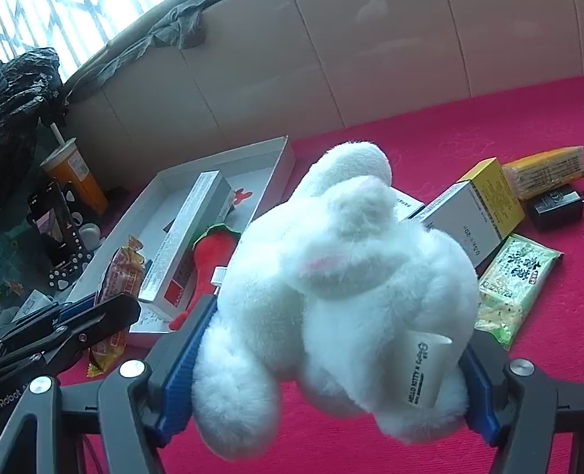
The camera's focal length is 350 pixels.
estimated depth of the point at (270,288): 8.9 centimeters
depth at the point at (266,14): 41.2 centimeters
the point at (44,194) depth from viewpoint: 46.9 centimeters
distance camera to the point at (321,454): 18.9 centimeters
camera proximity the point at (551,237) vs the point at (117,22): the point at (551,237)
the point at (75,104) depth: 57.3 centimeters
